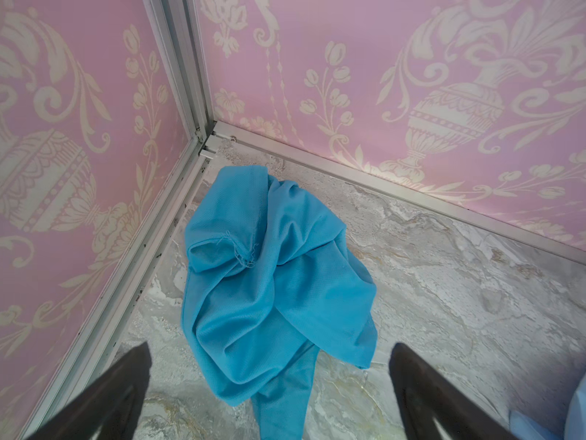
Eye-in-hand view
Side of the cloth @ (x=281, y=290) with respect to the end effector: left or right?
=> Right.
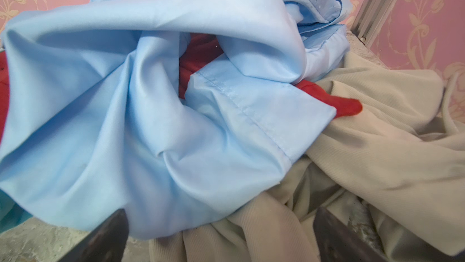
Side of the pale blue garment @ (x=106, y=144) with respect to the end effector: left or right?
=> Left.
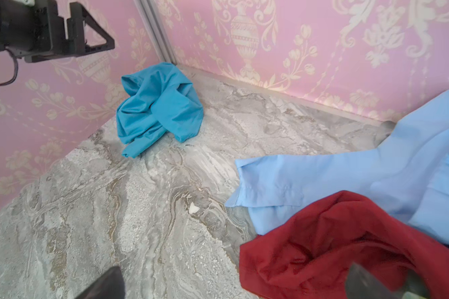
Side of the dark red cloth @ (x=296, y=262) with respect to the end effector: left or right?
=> Right.
